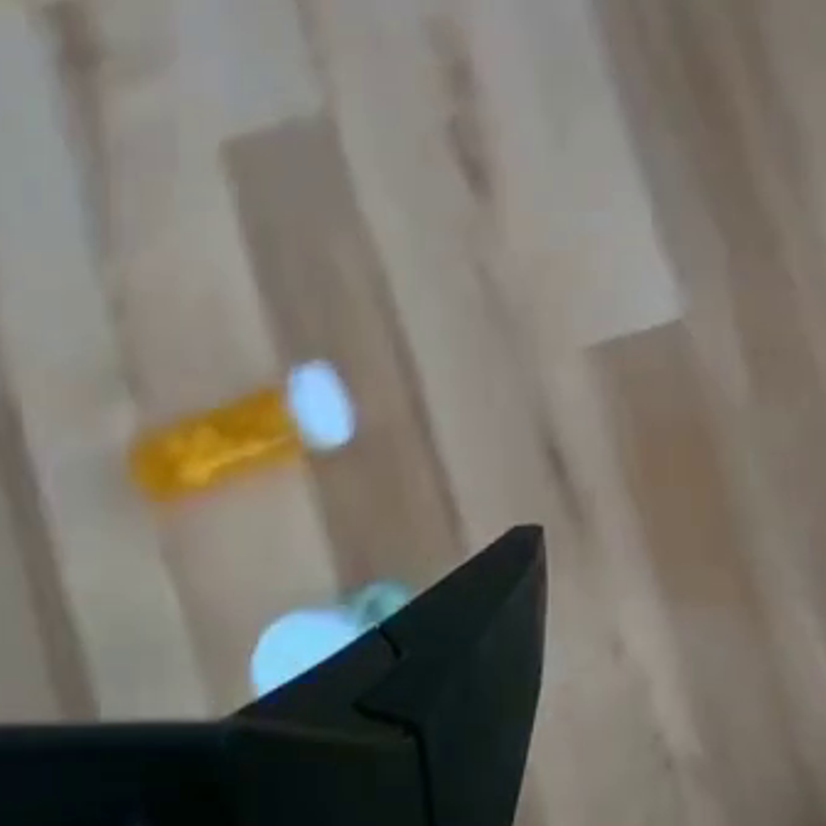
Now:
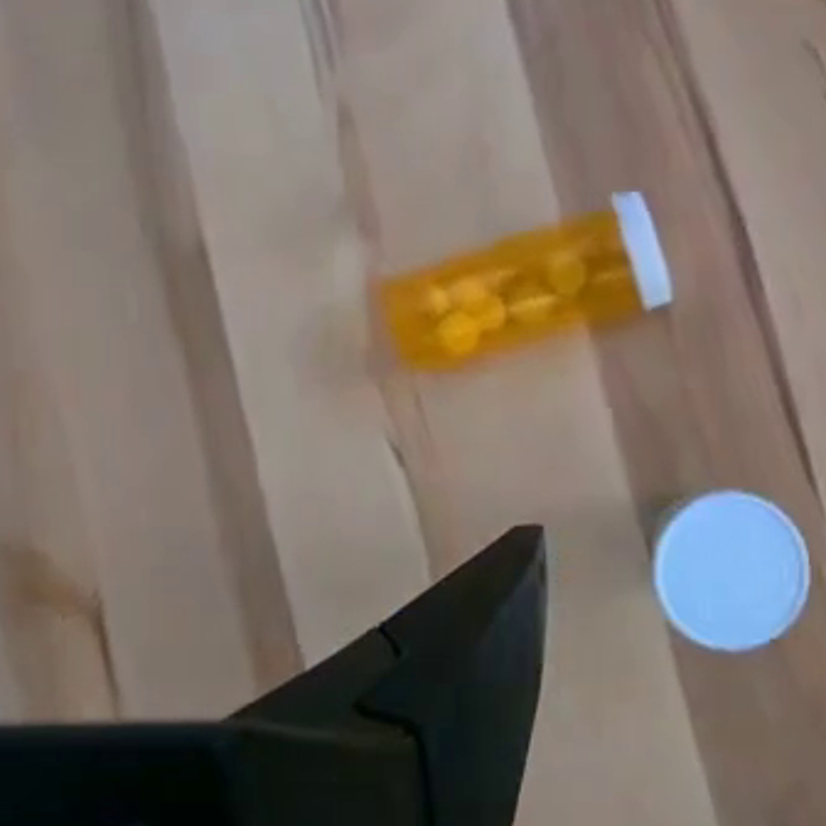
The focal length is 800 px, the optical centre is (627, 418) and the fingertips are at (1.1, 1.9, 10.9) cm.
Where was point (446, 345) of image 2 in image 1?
[196, 476]
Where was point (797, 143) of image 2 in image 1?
[457, 310]
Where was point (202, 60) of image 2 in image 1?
[12, 265]
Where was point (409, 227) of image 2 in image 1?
[170, 385]
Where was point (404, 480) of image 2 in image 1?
[169, 581]
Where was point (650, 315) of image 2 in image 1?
[342, 450]
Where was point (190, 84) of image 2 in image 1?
[3, 284]
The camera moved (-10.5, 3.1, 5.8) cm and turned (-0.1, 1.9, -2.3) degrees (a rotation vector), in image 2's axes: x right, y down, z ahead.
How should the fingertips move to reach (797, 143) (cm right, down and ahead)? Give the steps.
Same point in image 1: (457, 310)
Lens distortion: small
Without the rotation = (457, 310) rotated by (0.1, -1.9, 2.3) degrees = (434, 300)
Disparity in x = 434 - 797 = -363 px
Pixels from centre = 434 - 627 = -193 px
Depth = (focal length * move right - pixels from centre * move ahead) / disparity = (800 * (-10.5) - (-193) * 5.8) / (-363) = (-8400 - (-1119.4)) / (-363) = -7280.6 / (-363) = 20.1 cm
Right of the camera = (x - centre x) * depth / focal length = (797 - 627) * 20.1 / 800 = 4.3 cm
Down from the camera = (y - centre y) * depth / focal length = (143 - 418) * 20.1 / 800 = -6.9 cm
From the fingertips = (right, down, depth) - fingertips = (4.3, -6.9, 20.1) - (1.1, 1.9, 10.9) = (3.2, -8.8, 9.2) cm
Between the fingers? no
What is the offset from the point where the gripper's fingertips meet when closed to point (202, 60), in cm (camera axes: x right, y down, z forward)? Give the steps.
Same point in image 1: (12, 265)
Lens distortion: small
Without the rotation = (12, 265) rotated by (0.1, -1.9, 2.3) degrees = (-25, 234)
Disparity in x = -25 - 202 = -227 px
Pixels from centre = -25 - 627 = -652 px
Depth = (focal length * move right - pixels from centre * move ahead) / disparity = (800 * (-10.5) - (-652) * 5.8) / (-227) = (-8400 - (-3781.6)) / (-227) = -4618.4 / (-227) = 20.3 cm
Right of the camera ≈ -10.9 cm
Down from the camera ≈ -9.3 cm
From the fingertips = (right, down, depth) - fingertips = (-10.9, -9.3, 20.3) - (1.1, 1.9, 10.9) = (-12.0, -11.2, 9.4) cm
Between the fingers? no
